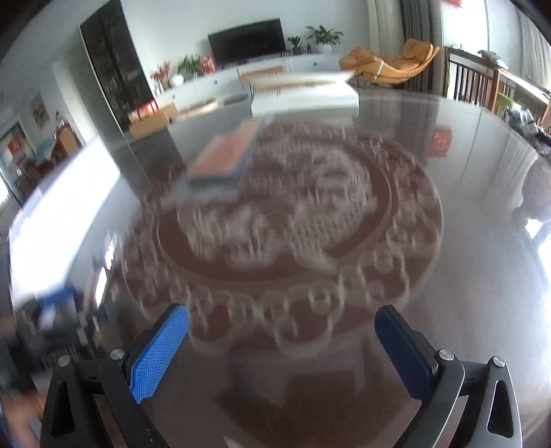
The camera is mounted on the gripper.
**Question:** Distance of the point at column 308, row 311 from the lens, in centimetres?
**Answer:** 17.3 centimetres.

**Question:** Tell me how far into the scene the point at column 237, row 418 sits, measured from the camera. (in centimetres)
**Answer:** 12.1 centimetres.

**Question:** Compute the norm of the vector from the point at column 407, row 329 to the point at column 206, row 93. (in centimetres)
**Answer:** 392.5 centimetres.

**Question:** How far does the point at column 237, row 418 sit from the point at column 263, row 311, in centimetres?
**Answer:** 9.5 centimetres.

**Question:** What's the camera depth reading for the point at column 206, row 93, in centimetres?
**Answer:** 311.2 centimetres.

